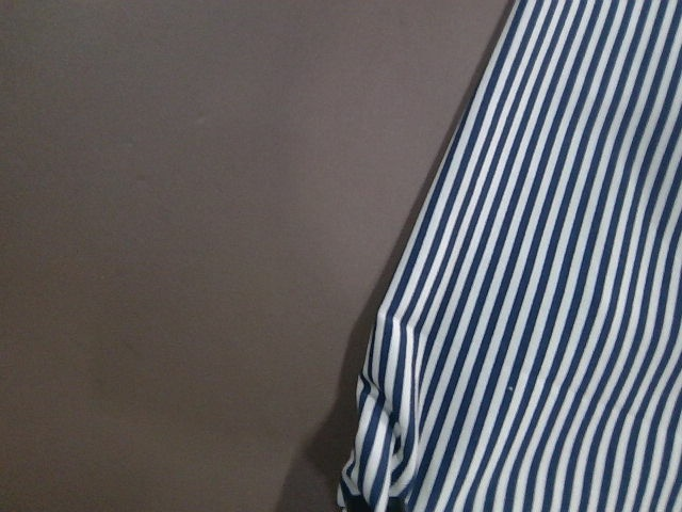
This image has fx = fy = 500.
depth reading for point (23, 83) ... 20.6 cm
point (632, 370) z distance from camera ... 18.9 cm
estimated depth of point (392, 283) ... 19.3 cm
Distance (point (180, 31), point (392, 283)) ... 13.8 cm
